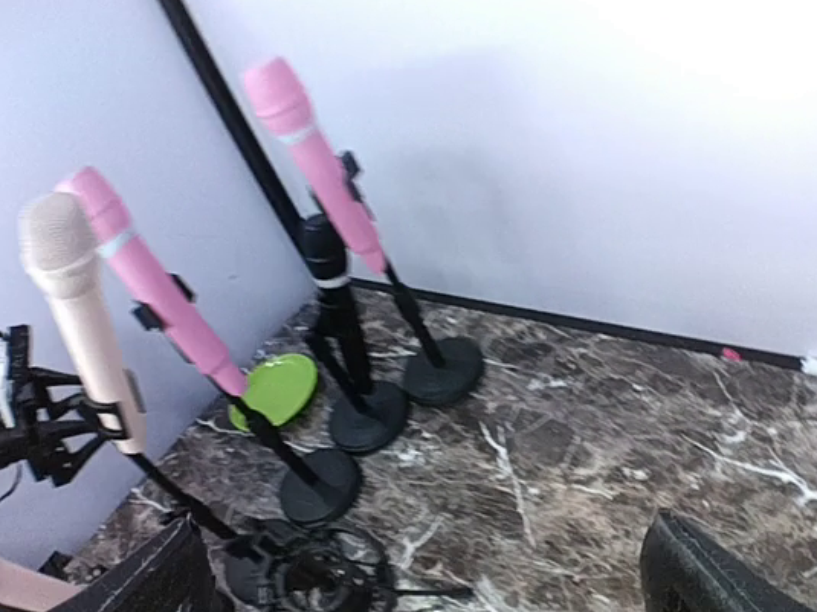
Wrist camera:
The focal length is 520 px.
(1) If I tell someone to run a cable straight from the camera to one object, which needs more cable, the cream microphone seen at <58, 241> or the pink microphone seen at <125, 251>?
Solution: The pink microphone.
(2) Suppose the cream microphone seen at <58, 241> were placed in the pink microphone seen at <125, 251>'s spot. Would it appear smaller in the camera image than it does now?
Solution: Yes.
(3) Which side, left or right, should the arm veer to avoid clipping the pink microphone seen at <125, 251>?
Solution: Right.
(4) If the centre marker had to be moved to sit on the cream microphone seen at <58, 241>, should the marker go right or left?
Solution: Left.
